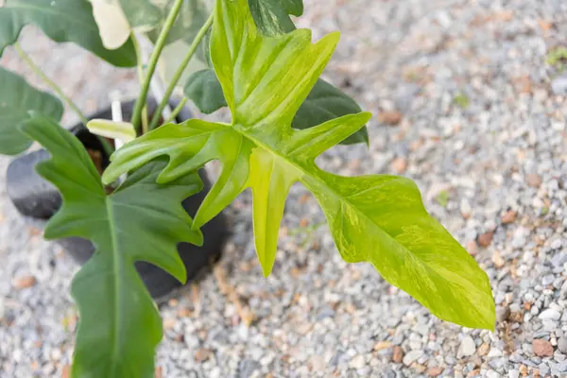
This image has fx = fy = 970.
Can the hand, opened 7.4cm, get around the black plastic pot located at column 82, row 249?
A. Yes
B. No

B. No

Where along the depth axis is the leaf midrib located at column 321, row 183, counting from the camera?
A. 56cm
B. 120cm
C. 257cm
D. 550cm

A. 56cm

